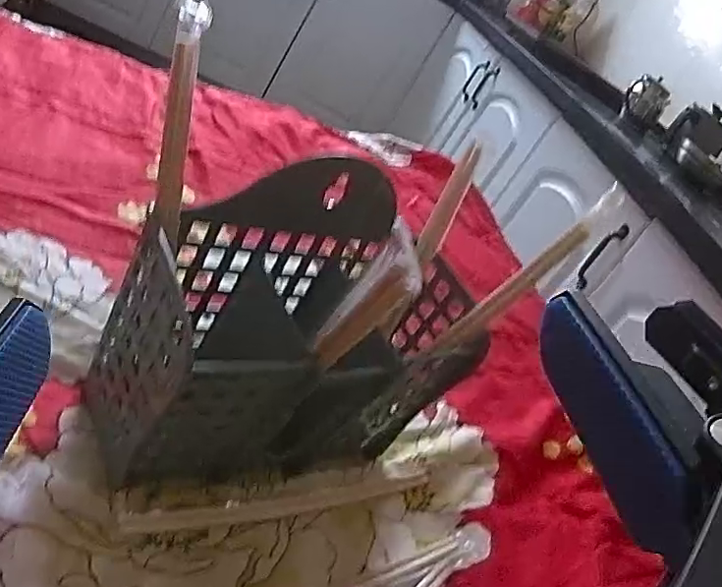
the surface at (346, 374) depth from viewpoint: 10.4 in
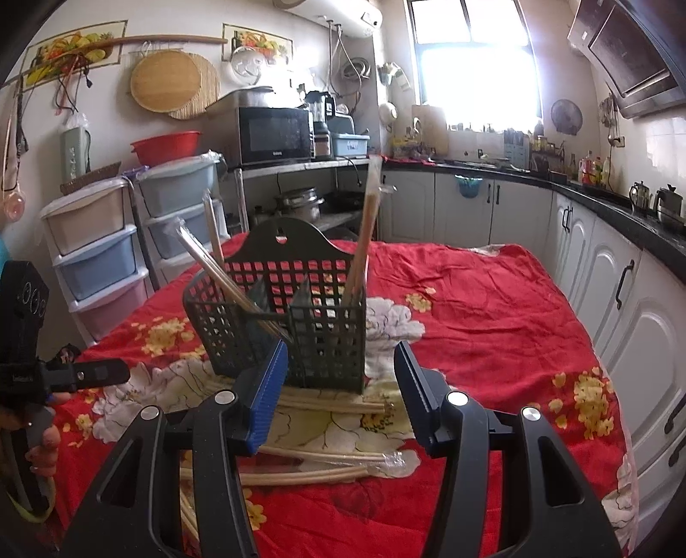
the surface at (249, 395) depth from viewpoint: 3.1 in
